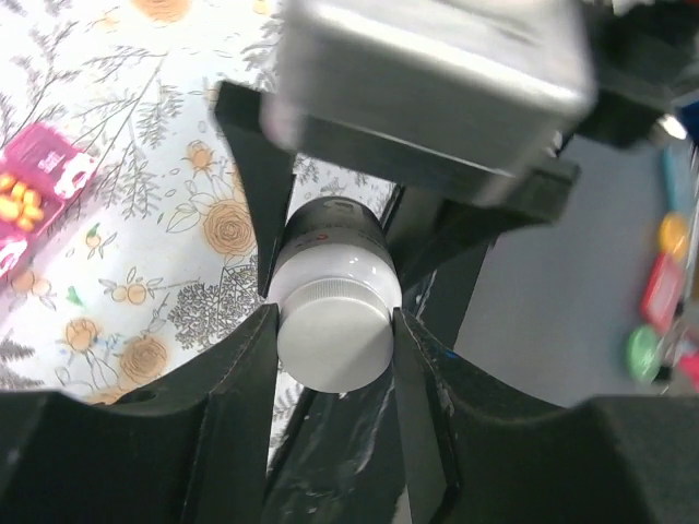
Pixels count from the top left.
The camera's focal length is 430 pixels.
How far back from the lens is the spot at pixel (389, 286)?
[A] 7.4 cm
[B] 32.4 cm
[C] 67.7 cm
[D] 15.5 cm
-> [D] 15.5 cm
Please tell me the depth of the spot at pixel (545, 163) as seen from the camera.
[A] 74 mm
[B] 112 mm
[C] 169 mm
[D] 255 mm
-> [B] 112 mm
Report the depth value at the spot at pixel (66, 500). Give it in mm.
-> 31 mm
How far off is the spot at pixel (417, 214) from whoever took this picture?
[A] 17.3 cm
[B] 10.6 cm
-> [A] 17.3 cm
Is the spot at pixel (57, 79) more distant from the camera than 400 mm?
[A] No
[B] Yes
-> [A] No
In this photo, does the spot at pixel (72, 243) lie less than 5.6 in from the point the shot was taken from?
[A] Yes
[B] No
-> [B] No
